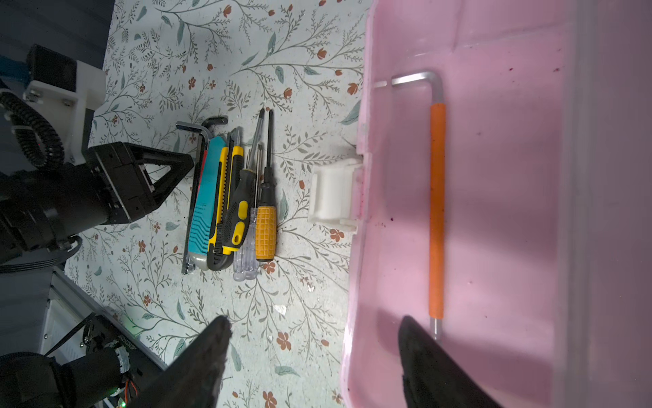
Question: Work out how much farther point [134, 359] lies from the camera than point [293, 306] does. Measure in m. Reply in plain English.
Answer: Point [134, 359] is more remote from the camera than point [293, 306] by 0.097m.

Question: Work out how much farther point [130, 316] lies from the camera than point [74, 184] does. Measure in m. Reply in plain English.
Answer: Point [130, 316] is more remote from the camera than point [74, 184] by 0.173m.

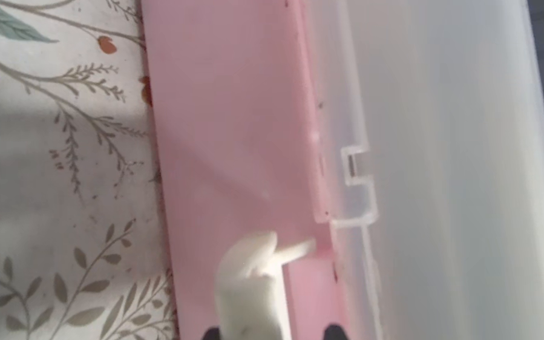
Question: Work out how much farther point [226, 101] lies from the camera than point [531, 97] does. Measure in m. Reply in plain English.
Answer: Point [226, 101] is more remote from the camera than point [531, 97] by 0.031m.

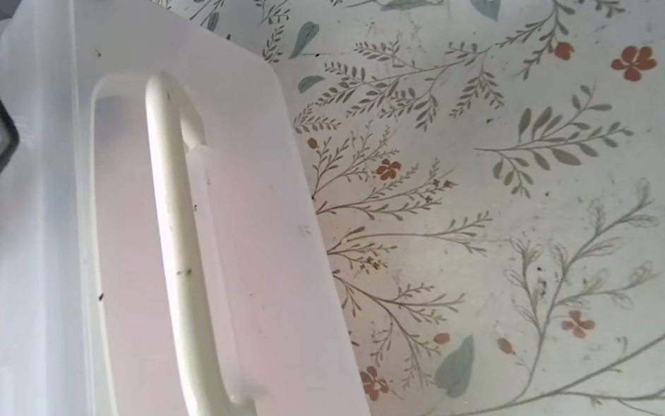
Question: Work out how much farther point [289, 2] lies from the camera than point [434, 297] does. Measure in m. Reply in plain English.
Answer: Point [289, 2] is more remote from the camera than point [434, 297] by 0.111m.

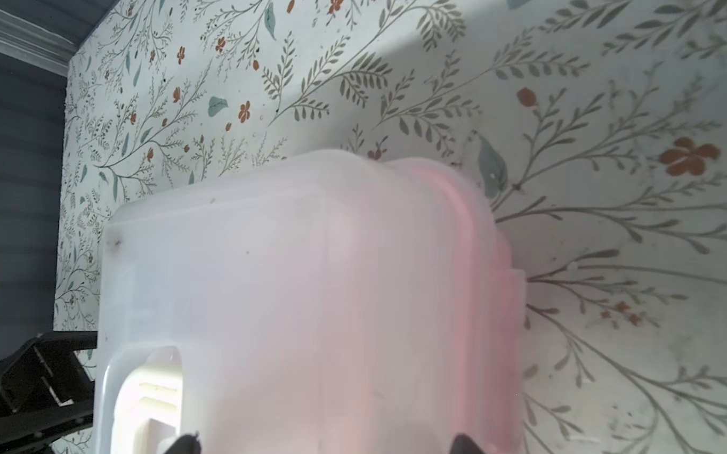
Question: Work out how much farther point [70, 226] lies from the camera than point [463, 154] does. Measure in m. Reply in plain English.
Answer: Point [70, 226] is more remote from the camera than point [463, 154] by 0.335m.

